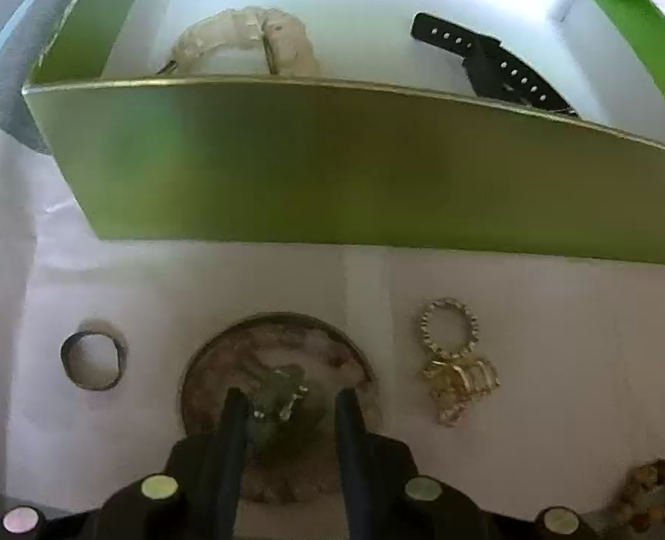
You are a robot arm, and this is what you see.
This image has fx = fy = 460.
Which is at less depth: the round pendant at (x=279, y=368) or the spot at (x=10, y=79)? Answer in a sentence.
For the round pendant at (x=279, y=368) versus the spot at (x=10, y=79), closer to the camera is the round pendant at (x=279, y=368).

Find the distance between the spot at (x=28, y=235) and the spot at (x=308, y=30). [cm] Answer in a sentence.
Measured point to point, the spot at (x=28, y=235) and the spot at (x=308, y=30) are 16.5 cm apart.

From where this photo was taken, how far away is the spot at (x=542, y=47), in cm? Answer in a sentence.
The spot at (x=542, y=47) lies at roughly 25.0 cm from the camera.

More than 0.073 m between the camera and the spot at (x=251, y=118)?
yes

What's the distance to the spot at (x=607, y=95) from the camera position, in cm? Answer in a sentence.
The range from the camera to the spot at (x=607, y=95) is 23.6 cm.

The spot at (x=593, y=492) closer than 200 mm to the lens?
yes

